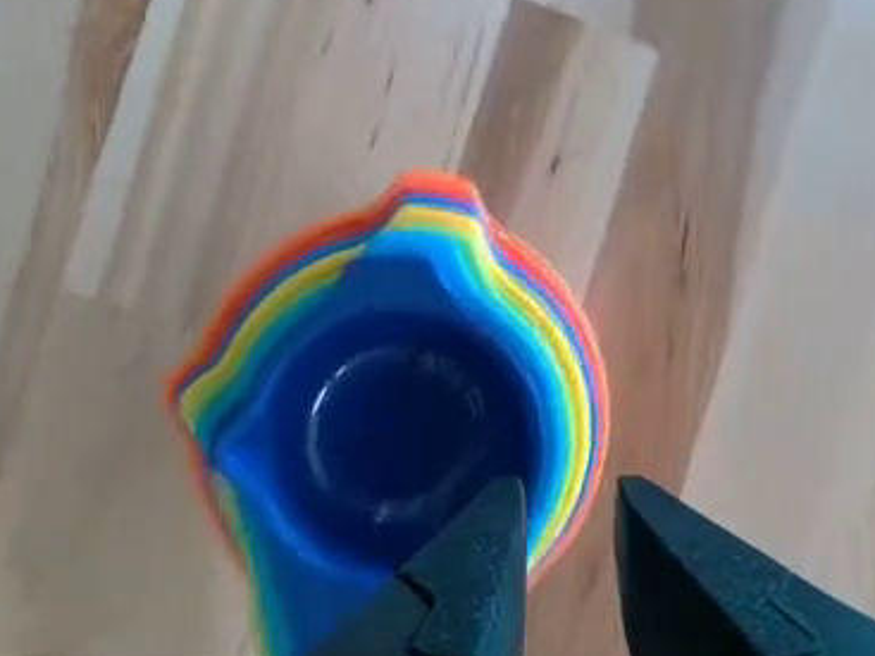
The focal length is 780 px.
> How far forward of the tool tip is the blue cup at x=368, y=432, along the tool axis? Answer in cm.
I'd say 4.0 cm.
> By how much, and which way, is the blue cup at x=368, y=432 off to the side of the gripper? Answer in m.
Roughly 0.037 m left.
